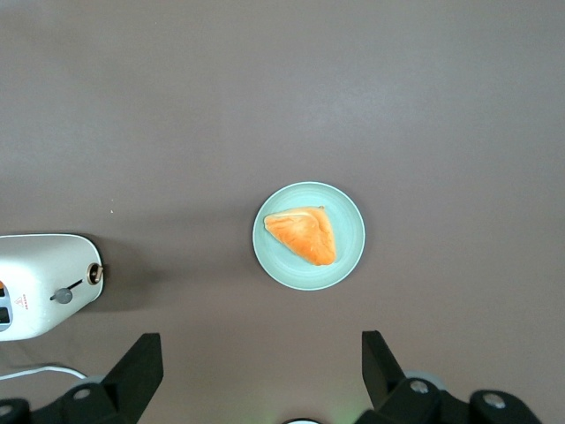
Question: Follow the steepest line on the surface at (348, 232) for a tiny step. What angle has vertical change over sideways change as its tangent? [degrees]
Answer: 8

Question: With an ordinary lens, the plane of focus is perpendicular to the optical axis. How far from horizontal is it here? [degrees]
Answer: 10

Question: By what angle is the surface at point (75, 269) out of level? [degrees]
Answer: 89

